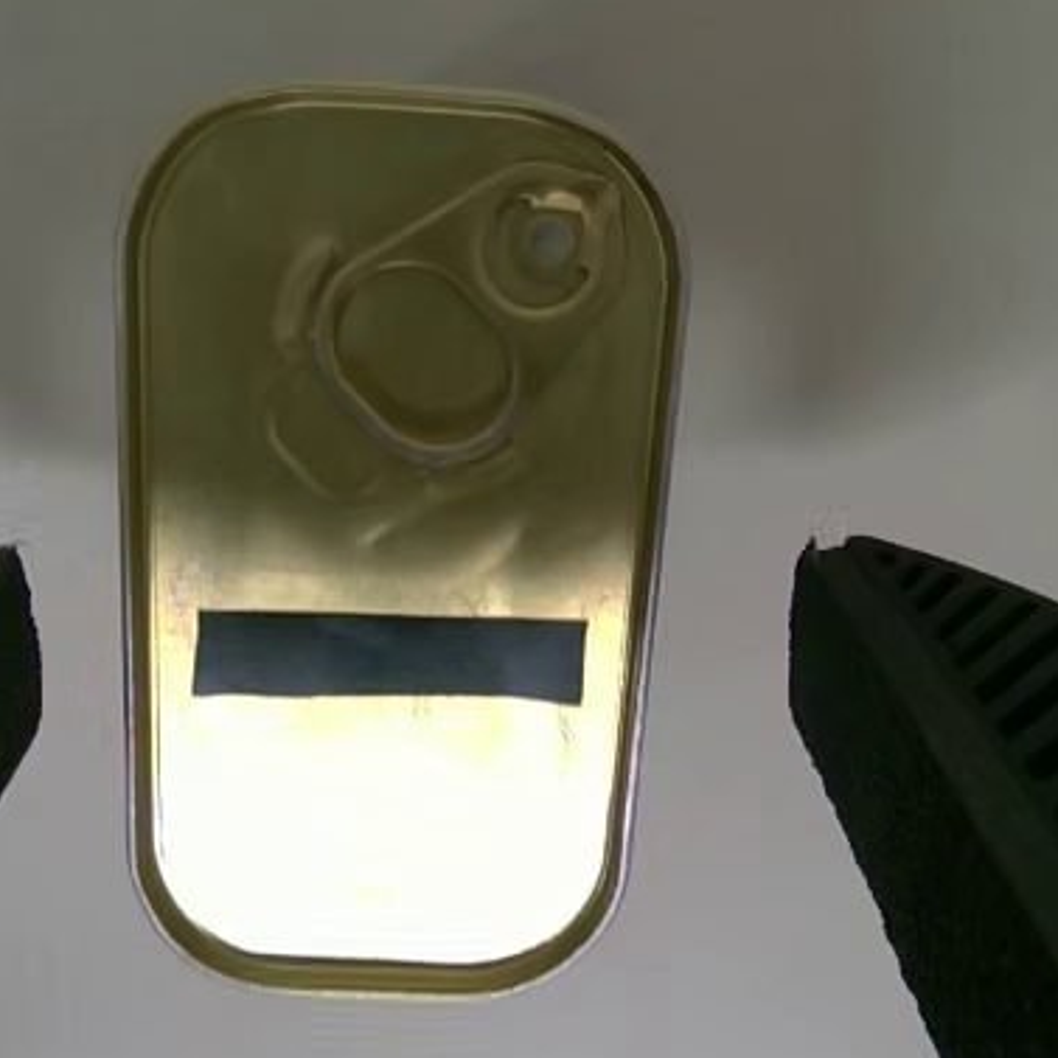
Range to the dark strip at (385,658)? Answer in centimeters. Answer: 12.2 centimeters
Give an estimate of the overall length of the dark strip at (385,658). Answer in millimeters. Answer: 43 millimeters
